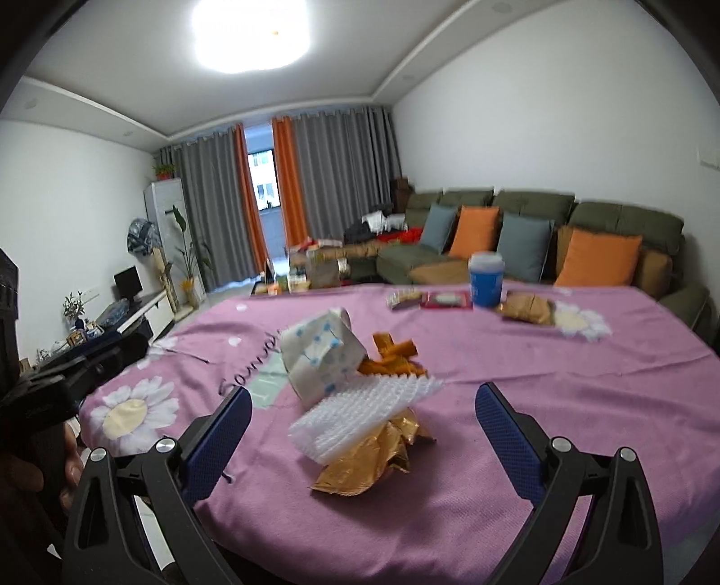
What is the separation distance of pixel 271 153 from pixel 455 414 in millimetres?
4441

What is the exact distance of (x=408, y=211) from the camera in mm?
3590

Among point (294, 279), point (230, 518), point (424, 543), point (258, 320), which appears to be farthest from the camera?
point (294, 279)

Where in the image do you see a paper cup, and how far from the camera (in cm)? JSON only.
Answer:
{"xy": [322, 356], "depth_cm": 26.0}

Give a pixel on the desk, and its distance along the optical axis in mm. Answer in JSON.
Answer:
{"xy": [585, 396], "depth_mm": 196}

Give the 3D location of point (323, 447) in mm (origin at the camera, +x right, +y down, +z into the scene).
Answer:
(-27, 96, 178)

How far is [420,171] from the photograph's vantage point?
3.384 m

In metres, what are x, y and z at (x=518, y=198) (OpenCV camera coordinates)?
(1.243, -0.900, 1.809)

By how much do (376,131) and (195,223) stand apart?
309.8 cm

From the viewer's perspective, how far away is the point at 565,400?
0.201 m

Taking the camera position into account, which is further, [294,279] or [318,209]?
[318,209]

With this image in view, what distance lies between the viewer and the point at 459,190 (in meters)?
2.577

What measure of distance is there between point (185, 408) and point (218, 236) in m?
4.089

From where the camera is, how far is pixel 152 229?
8.597ft

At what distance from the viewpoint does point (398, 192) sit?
3862 millimetres

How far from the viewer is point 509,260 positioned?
1.681 metres

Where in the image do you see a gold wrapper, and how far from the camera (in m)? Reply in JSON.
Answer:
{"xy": [369, 459], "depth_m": 0.174}

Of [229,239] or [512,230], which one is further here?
[229,239]

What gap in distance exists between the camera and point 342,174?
12.627ft

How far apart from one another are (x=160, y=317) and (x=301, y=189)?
2.660 meters
